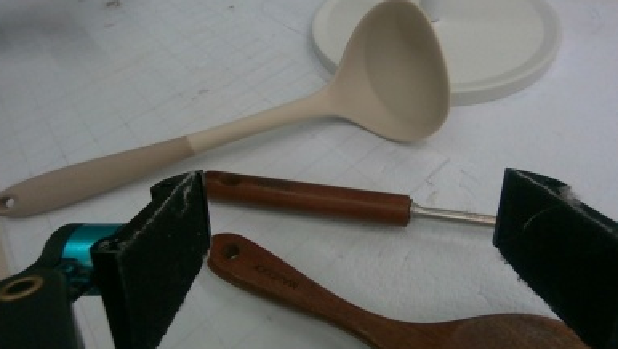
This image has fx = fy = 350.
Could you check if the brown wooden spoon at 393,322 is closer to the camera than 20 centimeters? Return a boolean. True
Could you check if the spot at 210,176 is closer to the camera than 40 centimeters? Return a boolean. True
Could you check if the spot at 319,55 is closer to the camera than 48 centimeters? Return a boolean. True
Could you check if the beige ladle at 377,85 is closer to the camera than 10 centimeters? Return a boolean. False
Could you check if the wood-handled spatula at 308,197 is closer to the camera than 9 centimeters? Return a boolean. False
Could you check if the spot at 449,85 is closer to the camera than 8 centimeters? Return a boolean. False
